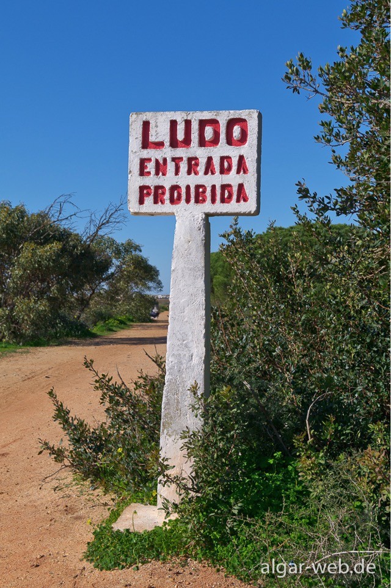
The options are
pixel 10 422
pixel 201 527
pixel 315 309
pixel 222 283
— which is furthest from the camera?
pixel 222 283

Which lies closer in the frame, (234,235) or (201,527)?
(201,527)

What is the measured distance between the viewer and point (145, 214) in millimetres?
4156

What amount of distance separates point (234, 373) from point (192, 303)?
100 centimetres

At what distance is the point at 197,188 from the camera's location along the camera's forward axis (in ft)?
13.3

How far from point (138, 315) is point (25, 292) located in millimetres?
13519

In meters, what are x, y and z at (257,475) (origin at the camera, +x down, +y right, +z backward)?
(1.33, 0.45, -4.05)

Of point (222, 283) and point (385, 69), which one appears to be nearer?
point (385, 69)

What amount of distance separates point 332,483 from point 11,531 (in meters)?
2.49

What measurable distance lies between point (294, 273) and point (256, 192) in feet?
4.99

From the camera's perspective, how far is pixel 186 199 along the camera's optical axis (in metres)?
4.08

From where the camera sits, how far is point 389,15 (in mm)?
4039

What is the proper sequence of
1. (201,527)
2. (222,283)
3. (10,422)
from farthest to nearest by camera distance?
(222,283)
(10,422)
(201,527)

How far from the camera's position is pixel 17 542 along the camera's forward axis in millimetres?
4039

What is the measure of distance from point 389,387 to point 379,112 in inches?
80.1

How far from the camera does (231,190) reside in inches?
158

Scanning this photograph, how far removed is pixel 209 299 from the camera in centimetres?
407

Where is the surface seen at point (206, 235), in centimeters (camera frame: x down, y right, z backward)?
(-43, 8, -405)

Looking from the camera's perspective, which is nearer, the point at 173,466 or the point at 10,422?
the point at 173,466

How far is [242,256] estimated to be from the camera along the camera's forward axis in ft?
18.2

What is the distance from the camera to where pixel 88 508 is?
455 cm

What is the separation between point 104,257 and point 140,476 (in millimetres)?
17137

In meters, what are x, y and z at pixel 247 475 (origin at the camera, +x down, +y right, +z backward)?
(1.34, 0.38, -4.06)
